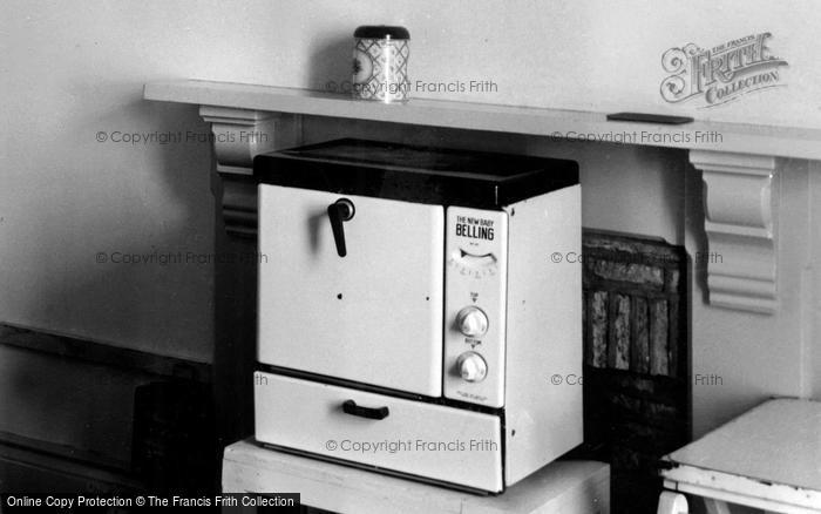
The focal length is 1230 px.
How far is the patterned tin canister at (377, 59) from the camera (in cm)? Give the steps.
Endpoints: (381, 24), (381, 101)
Actual span ≈ 15.6 cm
Span in pixels = 101 - 24 = 77 px
Distance = focal length * actual span / span in pixels = 1230 * 15.6 / 77 = 249.2 cm
